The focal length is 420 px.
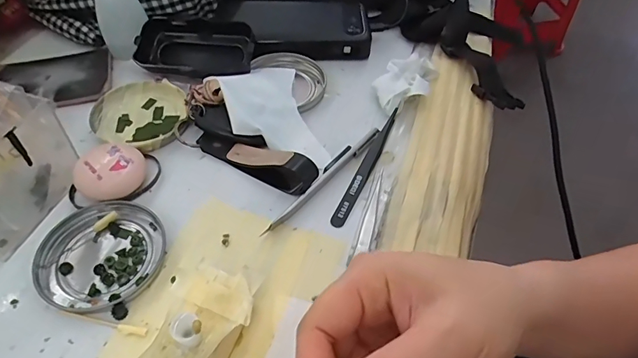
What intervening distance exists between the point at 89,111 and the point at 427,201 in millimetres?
291

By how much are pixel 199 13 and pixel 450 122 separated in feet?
0.895

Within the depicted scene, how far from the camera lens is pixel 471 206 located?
333 millimetres

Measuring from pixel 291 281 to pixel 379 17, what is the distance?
343 mm

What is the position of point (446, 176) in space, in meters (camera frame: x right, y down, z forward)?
(0.099, -0.002, 0.330)

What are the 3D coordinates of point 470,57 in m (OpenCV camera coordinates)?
(0.148, -0.118, 0.414)

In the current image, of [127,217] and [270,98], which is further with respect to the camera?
[270,98]

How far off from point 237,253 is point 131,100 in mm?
187

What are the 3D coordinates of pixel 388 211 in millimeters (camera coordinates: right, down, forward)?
(52, 24, 315)

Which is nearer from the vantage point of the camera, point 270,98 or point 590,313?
point 590,313

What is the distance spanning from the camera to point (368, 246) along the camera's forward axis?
29.0cm

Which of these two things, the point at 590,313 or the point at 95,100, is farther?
the point at 95,100

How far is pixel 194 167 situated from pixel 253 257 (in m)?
0.095

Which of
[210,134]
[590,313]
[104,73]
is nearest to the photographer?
[590,313]

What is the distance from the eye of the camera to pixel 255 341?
0.254 meters

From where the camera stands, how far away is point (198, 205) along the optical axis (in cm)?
31.5

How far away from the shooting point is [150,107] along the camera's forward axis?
14.84 inches

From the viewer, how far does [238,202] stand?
31.9 cm

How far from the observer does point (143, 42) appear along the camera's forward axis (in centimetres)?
41.2

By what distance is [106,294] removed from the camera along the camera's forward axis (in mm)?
269

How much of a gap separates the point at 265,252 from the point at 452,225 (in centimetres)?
13.6

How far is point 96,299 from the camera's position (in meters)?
0.267

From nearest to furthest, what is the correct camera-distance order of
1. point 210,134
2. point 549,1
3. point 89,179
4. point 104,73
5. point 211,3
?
point 89,179 → point 210,134 → point 104,73 → point 211,3 → point 549,1
